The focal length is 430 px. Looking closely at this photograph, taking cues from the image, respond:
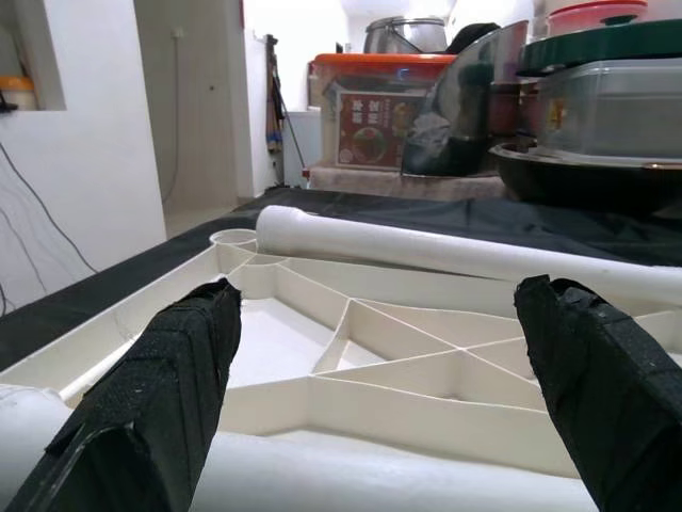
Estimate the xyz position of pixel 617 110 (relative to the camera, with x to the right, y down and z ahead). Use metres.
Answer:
(0.433, -0.220, 0.673)

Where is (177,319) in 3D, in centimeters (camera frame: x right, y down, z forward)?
(-3.0, 1.3, 8.0)

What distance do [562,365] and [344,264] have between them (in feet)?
1.064

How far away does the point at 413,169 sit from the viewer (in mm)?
1116

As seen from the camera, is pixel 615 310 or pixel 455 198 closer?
pixel 615 310

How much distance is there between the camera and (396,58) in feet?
3.477

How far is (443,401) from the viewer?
222mm

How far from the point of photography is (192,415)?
0.075m

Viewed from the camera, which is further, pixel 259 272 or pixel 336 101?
pixel 336 101

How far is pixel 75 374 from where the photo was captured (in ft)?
0.897

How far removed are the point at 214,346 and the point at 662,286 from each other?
37.2 centimetres

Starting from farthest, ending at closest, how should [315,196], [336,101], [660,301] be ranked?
[336,101], [315,196], [660,301]

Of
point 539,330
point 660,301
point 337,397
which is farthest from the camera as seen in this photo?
point 660,301

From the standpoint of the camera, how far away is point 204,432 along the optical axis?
0.080 m

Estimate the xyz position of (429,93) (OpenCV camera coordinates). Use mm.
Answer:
(221, -391, 1069)

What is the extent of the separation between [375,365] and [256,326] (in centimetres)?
12.9

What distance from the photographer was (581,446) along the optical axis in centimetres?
7.9

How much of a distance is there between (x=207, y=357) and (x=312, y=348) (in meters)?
0.242

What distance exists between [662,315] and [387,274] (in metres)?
0.214

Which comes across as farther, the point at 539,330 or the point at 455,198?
the point at 455,198

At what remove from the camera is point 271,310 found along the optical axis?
0.373m

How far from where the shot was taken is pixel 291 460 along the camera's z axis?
14.9 centimetres

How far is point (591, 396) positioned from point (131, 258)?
52.8 centimetres
